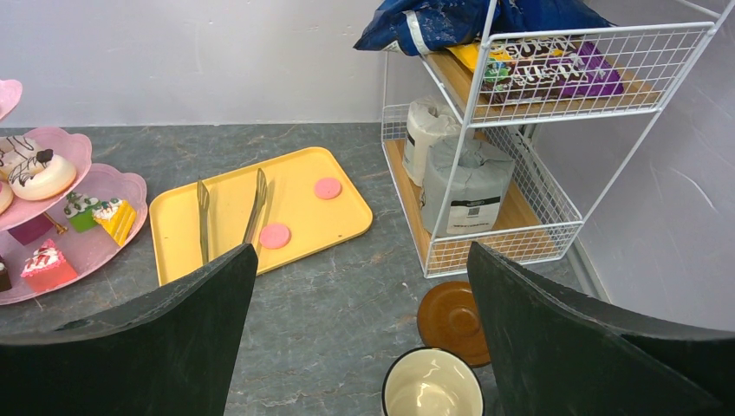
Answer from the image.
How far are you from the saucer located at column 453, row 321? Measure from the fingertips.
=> Something like 13.6 inches.
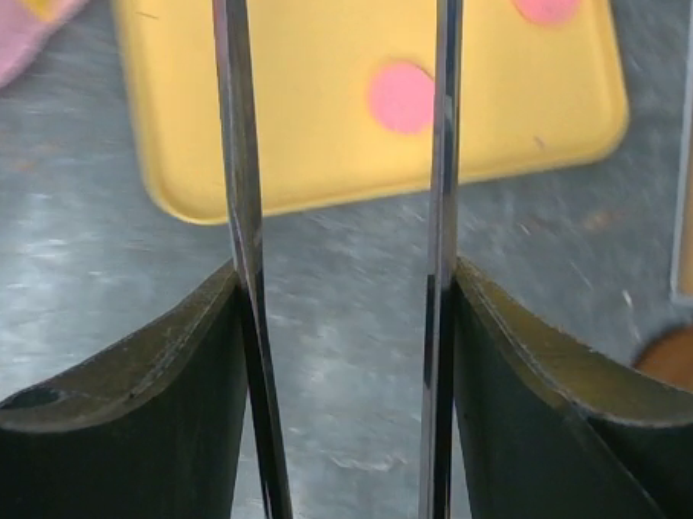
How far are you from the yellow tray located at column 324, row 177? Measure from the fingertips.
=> Something like 10.3 inches.
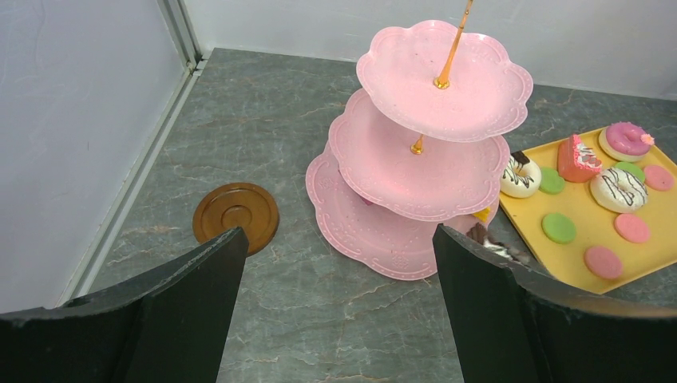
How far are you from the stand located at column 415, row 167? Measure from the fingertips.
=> Something like 10.2 inches.
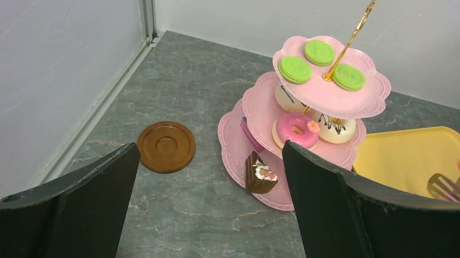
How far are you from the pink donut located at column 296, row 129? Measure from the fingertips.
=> Something like 10.4 inches.
